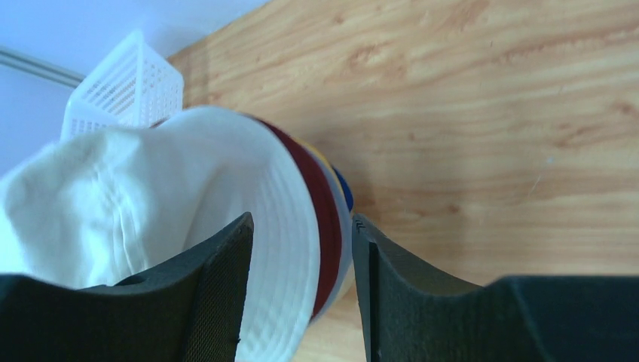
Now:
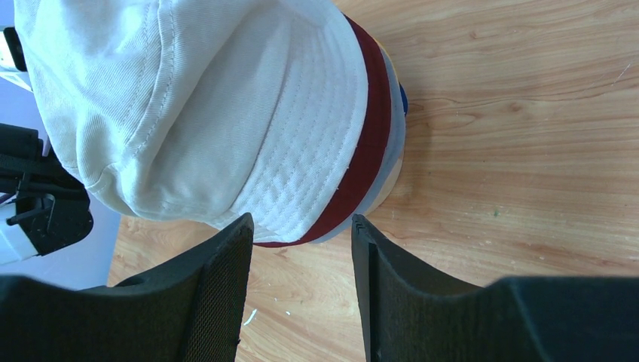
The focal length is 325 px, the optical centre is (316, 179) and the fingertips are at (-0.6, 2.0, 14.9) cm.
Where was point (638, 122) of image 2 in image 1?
[552, 230]
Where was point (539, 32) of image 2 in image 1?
[466, 140]
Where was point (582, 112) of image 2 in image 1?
[508, 217]
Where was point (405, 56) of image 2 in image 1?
[353, 150]
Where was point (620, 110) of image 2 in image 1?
[538, 218]
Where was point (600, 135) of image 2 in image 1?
[524, 239]
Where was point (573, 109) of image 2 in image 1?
[501, 214]
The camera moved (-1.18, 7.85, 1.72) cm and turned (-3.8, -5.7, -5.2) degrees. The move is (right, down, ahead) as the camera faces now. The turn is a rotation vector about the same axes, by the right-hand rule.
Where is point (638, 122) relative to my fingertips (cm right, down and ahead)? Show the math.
In image 1: (552, 230)
Lens distortion: small
With the camera's turn undone = (552, 230) rotated by (3.8, 5.7, 5.2) degrees = (597, 236)
Disparity in y = 236 - 122 = 114 px
Pixels from centre = 236 - 179 = 57 px
Depth = (focal length × move down - pixels from centre × move ahead) / disparity = (325 × 7.85 - 57 × 1.72) / 114 = (2551.25 - 98.04) / 114 = 2453.21 / 114 = 21.5 cm
Right of the camera ≈ 21.6 cm
Down from the camera ≈ -3.8 cm
From the fingertips = (right, down, depth) - fingertips = (21.6, -3.8, 21.5) - (-0.6, 2.0, 14.9) = (22.2, -5.8, 6.6) cm
Is that point where the fingertips would close? no
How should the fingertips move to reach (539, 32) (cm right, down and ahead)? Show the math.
In image 1: (466, 140)
Lens distortion: small
With the camera's turn undone = (466, 140) rotated by (3.8, 5.7, 5.2) degrees = (513, 131)
Disparity in y = 131 - 32 = 99 px
Pixels from centre = 131 - 179 = -48 px
Depth = (focal length × move down - pixels from centre × move ahead) / disparity = (325 × 7.85 - (-48) × 1.72) / 99 = (2551.25 - (-82.56)) / 99 = 2633.81 / 99 = 26.6 cm
Right of the camera ≈ 18.6 cm
Down from the camera ≈ -12.1 cm
From the fingertips = (right, down, depth) - fingertips = (18.6, -12.1, 26.6) - (-0.6, 2.0, 14.9) = (19.2, -14.1, 11.7) cm
Is that point where the fingertips would close? no
